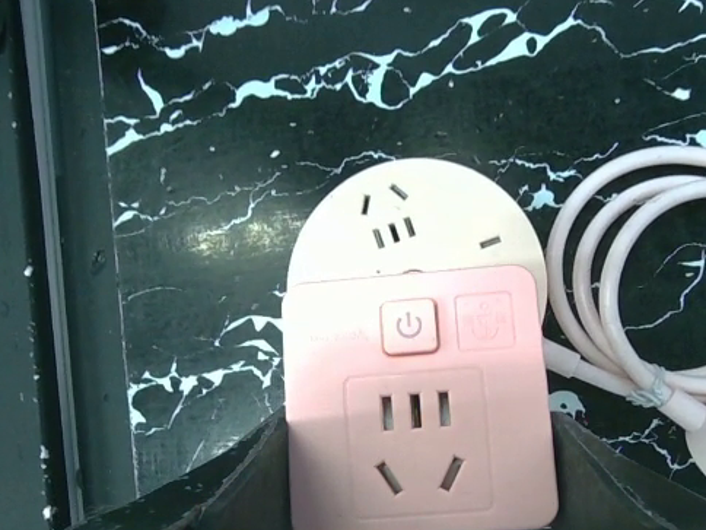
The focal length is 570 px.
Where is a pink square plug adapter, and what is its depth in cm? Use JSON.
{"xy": [417, 396], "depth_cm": 12.8}
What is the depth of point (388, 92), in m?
0.249
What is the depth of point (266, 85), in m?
0.256
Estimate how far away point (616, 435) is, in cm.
23.5
